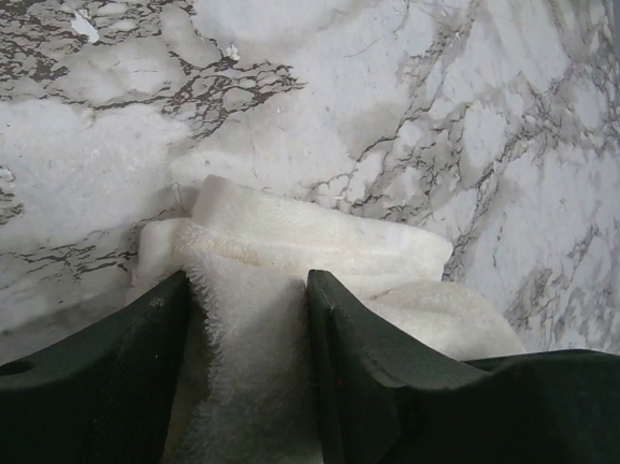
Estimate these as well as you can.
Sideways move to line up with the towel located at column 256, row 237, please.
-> 3 mm to the right
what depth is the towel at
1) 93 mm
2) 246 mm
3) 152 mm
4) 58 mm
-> 3) 152 mm
